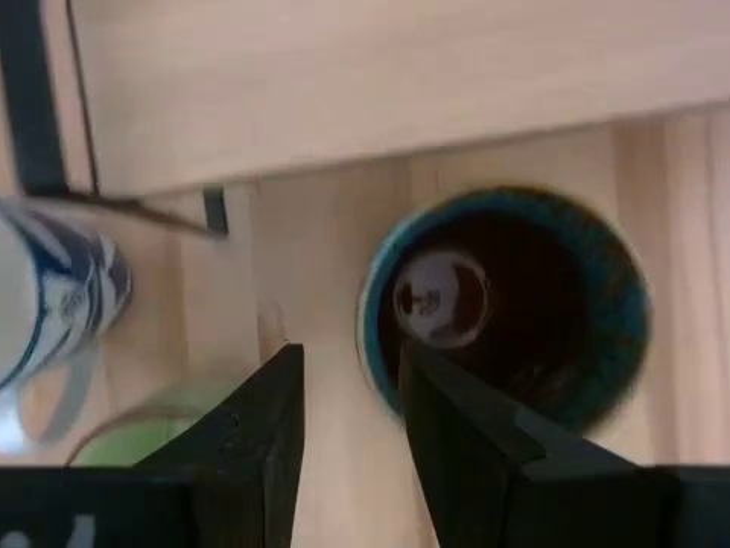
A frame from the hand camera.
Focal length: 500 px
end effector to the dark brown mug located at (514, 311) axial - 13.5 cm
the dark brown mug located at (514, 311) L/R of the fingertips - right
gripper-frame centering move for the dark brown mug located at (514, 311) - 9.4 cm to the right; 4.9 cm down
